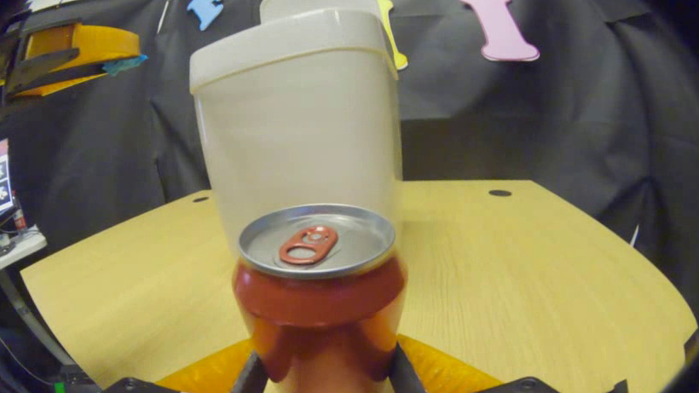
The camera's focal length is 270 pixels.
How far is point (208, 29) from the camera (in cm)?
76.6
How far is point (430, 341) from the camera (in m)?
0.18
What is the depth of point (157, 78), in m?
0.88
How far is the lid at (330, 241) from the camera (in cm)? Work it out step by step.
Actual size ≈ 5.3 cm
Endpoints: (239, 241), (393, 241)
Size in the image = 393 − 239 = 154 px
Depth = focal length × actual size / size in the image = 270 × 5.3 / 154 = 9.3 cm
